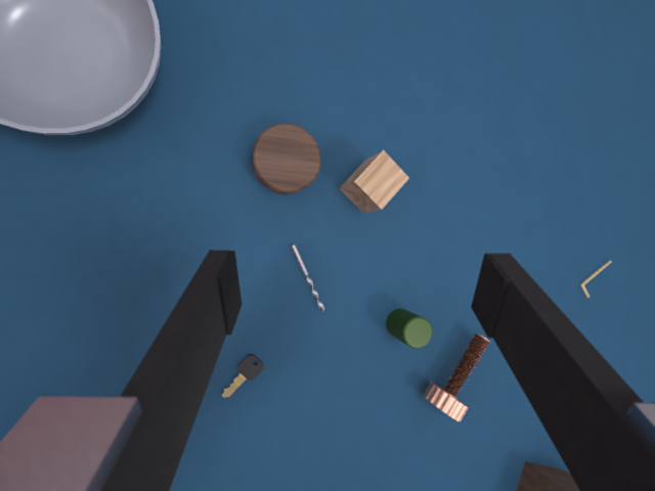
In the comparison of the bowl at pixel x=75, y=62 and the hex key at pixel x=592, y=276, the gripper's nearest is the bowl.
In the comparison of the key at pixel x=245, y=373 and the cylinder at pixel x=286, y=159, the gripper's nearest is the cylinder.
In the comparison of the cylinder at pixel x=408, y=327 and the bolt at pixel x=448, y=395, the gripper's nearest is the cylinder.
